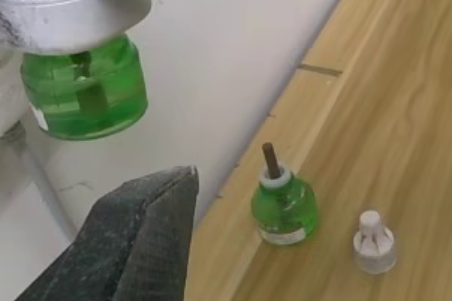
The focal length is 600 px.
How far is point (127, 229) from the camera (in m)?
0.071
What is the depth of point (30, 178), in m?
0.294
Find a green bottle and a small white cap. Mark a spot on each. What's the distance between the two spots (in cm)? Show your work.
Green bottle: at (285, 199), depth: about 38.8 cm
Small white cap: at (374, 241), depth: about 36.5 cm
Difference across the image: about 6.1 cm
Depth difference = 38.8 - 36.5 = 2.3 cm
Total distance = sqrt(difference across the image^2 + depth difference^2) = sqrt(6.1^2 + 2.3^2) = 6.5 cm
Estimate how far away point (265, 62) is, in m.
0.523
